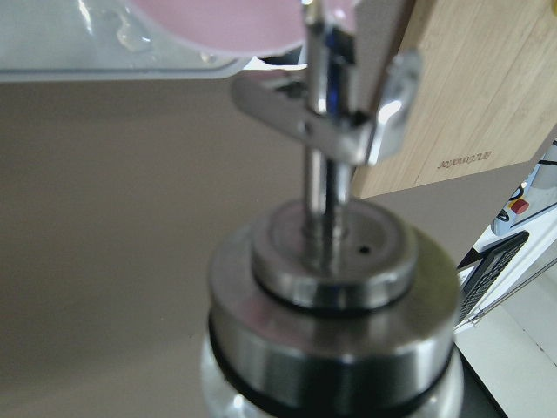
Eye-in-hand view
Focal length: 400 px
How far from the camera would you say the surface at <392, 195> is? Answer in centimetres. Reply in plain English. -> The surface at <392, 195> lies at roughly 40.9cm from the camera.
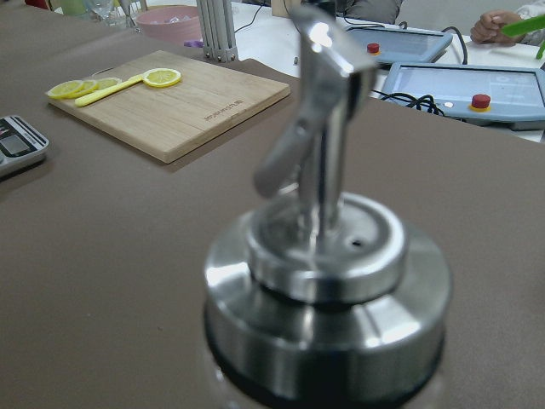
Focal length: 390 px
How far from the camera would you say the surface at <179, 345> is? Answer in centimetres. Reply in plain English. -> The surface at <179, 345> lies at roughly 28.3cm from the camera.
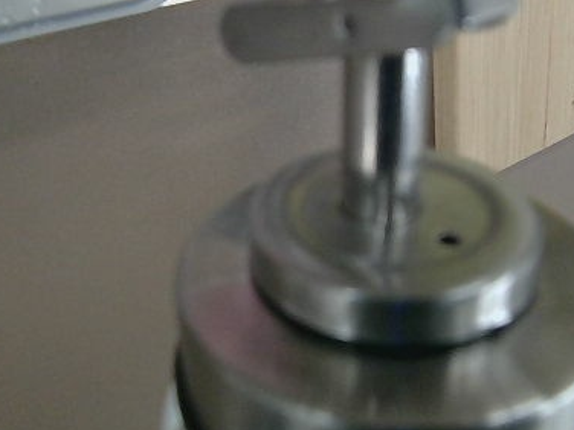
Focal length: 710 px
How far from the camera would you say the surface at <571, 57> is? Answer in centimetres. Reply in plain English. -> The surface at <571, 57> lies at roughly 35.8cm from the camera.
